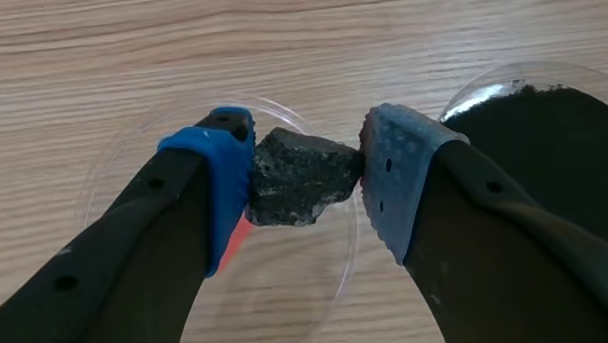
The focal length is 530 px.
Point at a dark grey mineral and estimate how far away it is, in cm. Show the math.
Location: (303, 174)
Edge pixels: (253, 174), (353, 190)
Apparent size = √((353 - 253)² + (190 - 174)²) = 101 px
Physical size ≈ 2.8 cm
Distance from the camera = focal length · physical size / apparent size = 530 · 2.8 / 101 = 14.7 cm
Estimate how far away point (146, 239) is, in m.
0.088
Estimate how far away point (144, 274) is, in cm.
8.8
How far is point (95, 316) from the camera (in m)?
0.072
